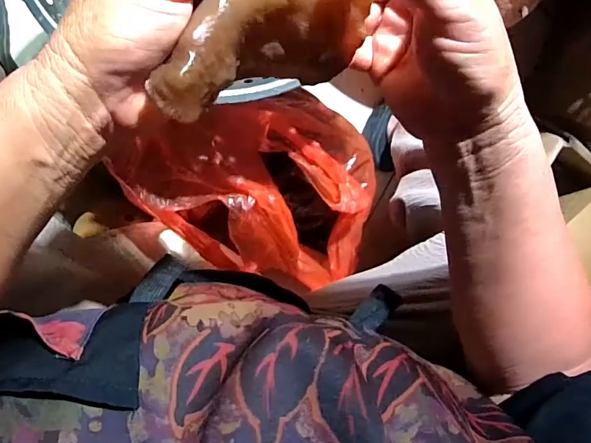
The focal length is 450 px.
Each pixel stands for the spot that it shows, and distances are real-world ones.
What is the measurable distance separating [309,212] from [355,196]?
11.4 cm

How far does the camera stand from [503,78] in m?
0.18

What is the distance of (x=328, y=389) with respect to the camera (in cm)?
19.0

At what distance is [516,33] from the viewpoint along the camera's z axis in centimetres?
70.1

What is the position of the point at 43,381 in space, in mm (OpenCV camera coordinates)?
(-108, 79, 168)

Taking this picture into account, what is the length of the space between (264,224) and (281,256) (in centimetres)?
4.8

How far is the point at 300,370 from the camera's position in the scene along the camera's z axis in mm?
198

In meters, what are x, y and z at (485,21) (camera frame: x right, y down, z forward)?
(0.084, -0.080, 0.164)

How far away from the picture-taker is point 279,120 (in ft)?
1.53

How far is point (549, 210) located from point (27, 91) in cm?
26.2

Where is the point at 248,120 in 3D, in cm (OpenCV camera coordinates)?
(-5.2, -11.2, 48.3)

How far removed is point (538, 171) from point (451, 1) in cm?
10.1

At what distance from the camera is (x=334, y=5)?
18.8cm

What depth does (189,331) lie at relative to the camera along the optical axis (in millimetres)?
207

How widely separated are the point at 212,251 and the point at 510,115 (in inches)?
12.52

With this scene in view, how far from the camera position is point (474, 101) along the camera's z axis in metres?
0.18

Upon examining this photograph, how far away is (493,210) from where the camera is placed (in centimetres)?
21.7
